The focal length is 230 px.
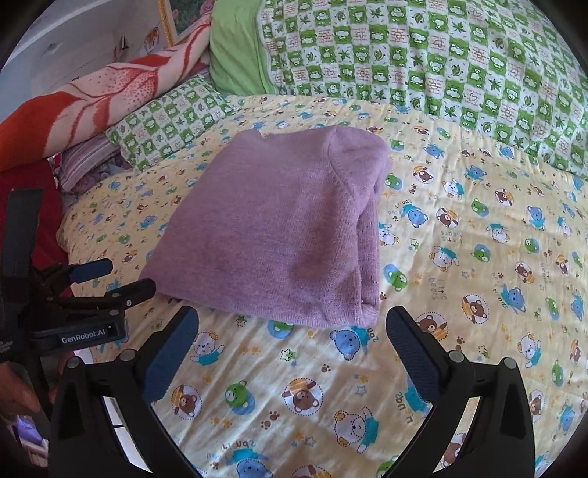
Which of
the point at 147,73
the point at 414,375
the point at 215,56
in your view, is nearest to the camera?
the point at 414,375

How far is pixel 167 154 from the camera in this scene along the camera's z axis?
0.53 meters

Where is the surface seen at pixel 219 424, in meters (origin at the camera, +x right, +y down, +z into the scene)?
(-0.063, 0.154, 0.142)

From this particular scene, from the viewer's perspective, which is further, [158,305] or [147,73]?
[147,73]

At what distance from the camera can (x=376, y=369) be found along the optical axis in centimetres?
16.3

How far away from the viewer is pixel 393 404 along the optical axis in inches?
5.26

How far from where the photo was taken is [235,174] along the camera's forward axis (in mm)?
266

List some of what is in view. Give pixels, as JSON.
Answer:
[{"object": "plain green cloth", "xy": [239, 48]}, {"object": "green checked frog-print quilt", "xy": [441, 63]}]

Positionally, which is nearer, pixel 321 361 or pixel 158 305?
pixel 321 361

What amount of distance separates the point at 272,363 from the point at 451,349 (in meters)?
0.16

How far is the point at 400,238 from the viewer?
255 millimetres

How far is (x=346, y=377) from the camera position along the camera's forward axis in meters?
0.17

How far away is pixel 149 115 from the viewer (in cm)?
47.6

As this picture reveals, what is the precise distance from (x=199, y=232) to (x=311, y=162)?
14.8 centimetres

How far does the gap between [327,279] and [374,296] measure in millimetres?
45

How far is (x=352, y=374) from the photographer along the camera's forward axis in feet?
0.54

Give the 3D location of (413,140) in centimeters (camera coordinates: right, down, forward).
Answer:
(21.3, -18.3, 33.3)

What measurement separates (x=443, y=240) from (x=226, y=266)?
253 mm
